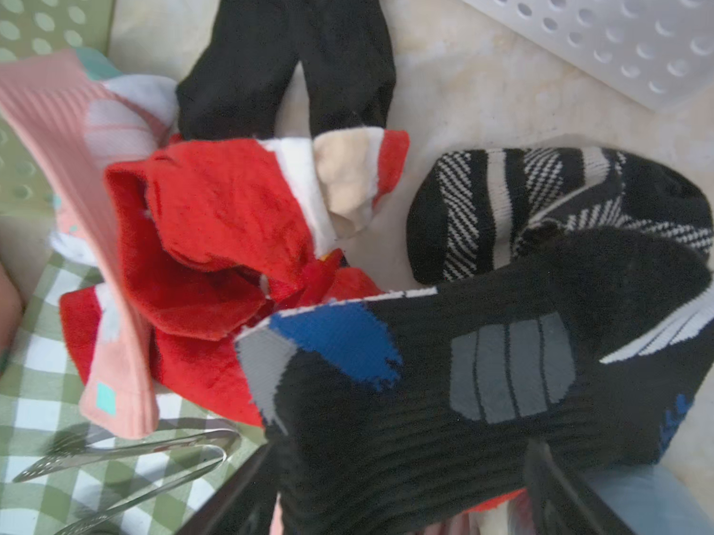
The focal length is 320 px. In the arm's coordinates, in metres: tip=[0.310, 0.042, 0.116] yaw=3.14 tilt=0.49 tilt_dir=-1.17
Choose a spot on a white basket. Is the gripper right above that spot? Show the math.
White basket: at (659, 37)
Where the gripper would land: (441, 354)
Offset right in the picture ≈ 0.091 m
Offset up in the picture ≈ 0.136 m
Picture right, in the arm's axes = (cos(yaw), sin(yaw)) = (cos(3.14), sin(3.14)) = (-1.000, 0.002)
Picture up, in the arm's axes = (-sin(yaw), cos(yaw)) = (-0.002, -1.000)
Move = offset right × picture right + offset up × picture up = 0.091 × (-1.000, 0.002) + 0.136 × (-0.002, -1.000) = (-0.091, -0.136) m
Goal = tip + move = (0.310, 0.042) + (-0.091, -0.136) = (0.219, -0.094) m
Length of the move = √((-0.091)² + (-0.136)²) = 0.164 m
Lined up (within 0.02 m)? 0.164 ≥ 0.02, so no
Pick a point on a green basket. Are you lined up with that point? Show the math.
Green basket: at (26, 9)
Where the gripper would land: (441, 354)
Offset right in the picture ≈ -0.244 m
Offset up in the picture ≈ 0.193 m
Picture right, in the arm's axes = (cos(yaw), sin(yaw)) = (cos(3.14), sin(3.14)) = (-1.000, 0.002)
Picture up, in the arm's axes = (-sin(yaw), cos(yaw)) = (-0.002, -1.000)
Move = offset right × picture right + offset up × picture up = -0.244 × (-1.000, 0.002) + 0.193 × (-0.002, -1.000) = (0.244, -0.193) m
Goal = tip + move = (0.310, 0.042) + (0.244, -0.193) = (0.554, -0.151) m
Length of the move = √(0.244² + (-0.193)²) = 0.311 m
Lined up (within 0.02 m)? 0.311 ≥ 0.02, so no
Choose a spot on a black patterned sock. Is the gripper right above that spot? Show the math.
Black patterned sock: at (498, 199)
Where the gripper would land: (441, 354)
Offset right in the picture ≈ 0.032 m
Offset up in the picture ≈ 0.084 m
Picture right, in the arm's axes = (cos(yaw), sin(yaw)) = (cos(3.14), sin(3.14)) = (-1.000, 0.002)
Picture up, in the arm's axes = (-sin(yaw), cos(yaw)) = (-0.002, -1.000)
Move = offset right × picture right + offset up × picture up = 0.032 × (-1.000, 0.002) + 0.084 × (-0.002, -1.000) = (-0.032, -0.084) m
Goal = tip + move = (0.310, 0.042) + (-0.032, -0.084) = (0.278, -0.042) m
Length of the move = √((-0.032)² + (-0.084)²) = 0.090 m
Lined up (within 0.02 m)? 0.090 ≥ 0.02, so no
